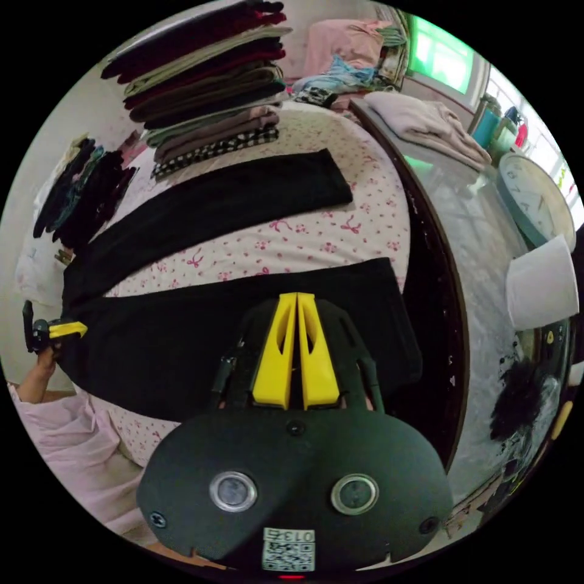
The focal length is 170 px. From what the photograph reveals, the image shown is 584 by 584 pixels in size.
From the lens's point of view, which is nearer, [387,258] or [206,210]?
[387,258]

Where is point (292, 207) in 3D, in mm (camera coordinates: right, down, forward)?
(6, -181, 317)

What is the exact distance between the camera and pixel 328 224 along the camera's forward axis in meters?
0.306

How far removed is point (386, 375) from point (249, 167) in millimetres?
544

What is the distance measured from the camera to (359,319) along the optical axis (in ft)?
0.805

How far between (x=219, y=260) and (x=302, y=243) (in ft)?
0.535

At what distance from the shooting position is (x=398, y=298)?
0.244 metres

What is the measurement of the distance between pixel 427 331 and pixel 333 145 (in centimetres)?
53.5

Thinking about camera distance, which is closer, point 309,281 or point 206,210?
point 309,281

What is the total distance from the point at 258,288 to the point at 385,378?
24.1 cm

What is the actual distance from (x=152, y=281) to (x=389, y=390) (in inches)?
20.54

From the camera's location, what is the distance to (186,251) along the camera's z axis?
0.332 m

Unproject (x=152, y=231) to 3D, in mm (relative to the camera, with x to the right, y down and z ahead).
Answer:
(-366, -174, 346)

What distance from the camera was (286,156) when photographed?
0.366m

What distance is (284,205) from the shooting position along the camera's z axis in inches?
12.62

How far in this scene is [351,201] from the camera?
305 millimetres

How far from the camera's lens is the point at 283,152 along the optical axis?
1.247 feet

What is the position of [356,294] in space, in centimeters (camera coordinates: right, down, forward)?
(10.4, -0.5, 25.4)

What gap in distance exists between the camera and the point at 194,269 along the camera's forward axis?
31.7cm

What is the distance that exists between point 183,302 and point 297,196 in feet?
1.010

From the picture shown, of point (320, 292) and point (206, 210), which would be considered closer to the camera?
point (320, 292)
